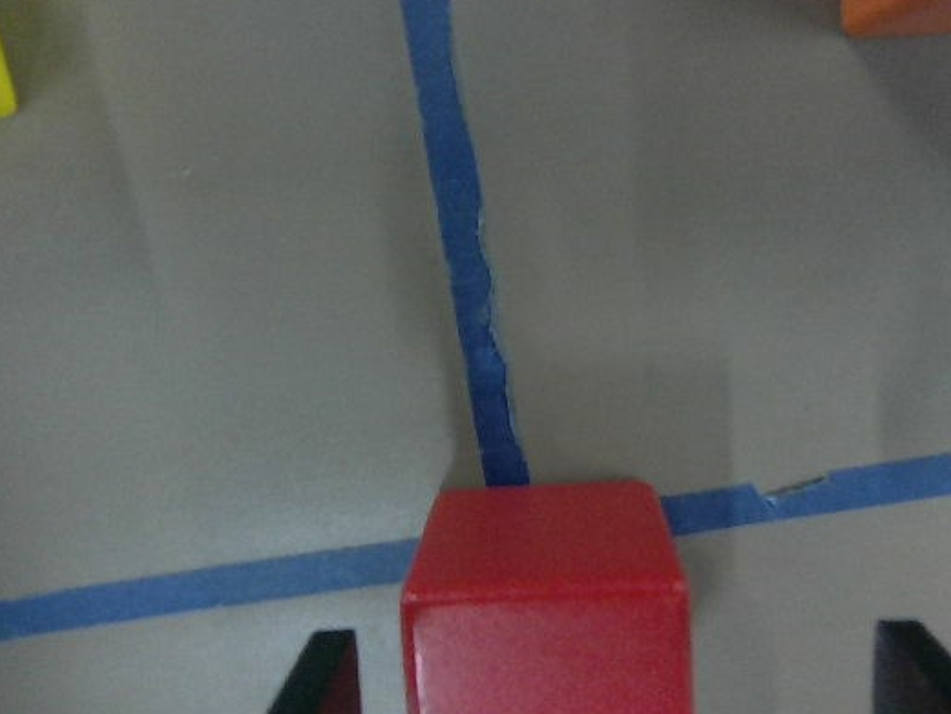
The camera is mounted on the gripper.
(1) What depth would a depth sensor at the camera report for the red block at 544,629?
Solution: 143 millimeters
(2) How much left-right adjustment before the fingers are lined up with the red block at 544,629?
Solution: 12 millimeters to the left
